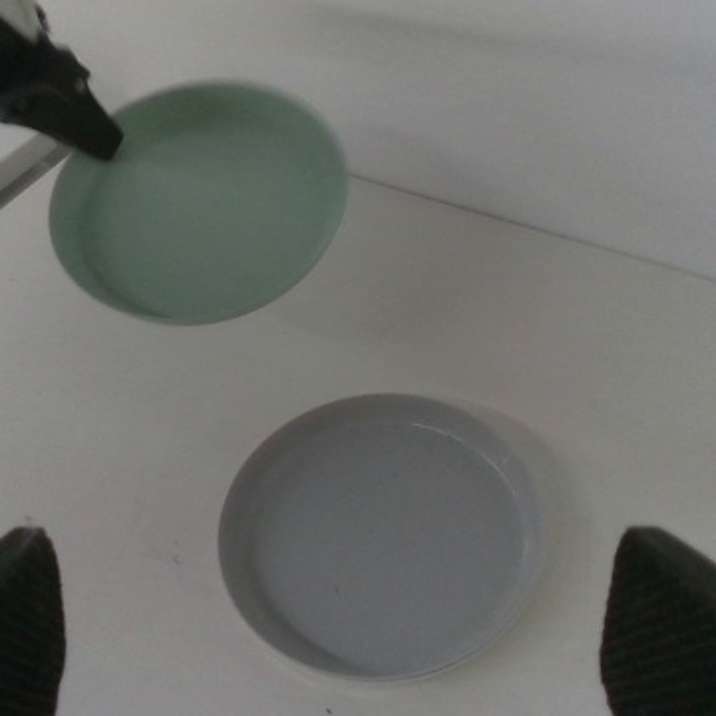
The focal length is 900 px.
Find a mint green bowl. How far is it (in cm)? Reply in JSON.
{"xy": [195, 221], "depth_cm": 53.8}
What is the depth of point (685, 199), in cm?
59.0
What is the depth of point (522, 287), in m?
0.644
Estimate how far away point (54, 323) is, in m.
0.698
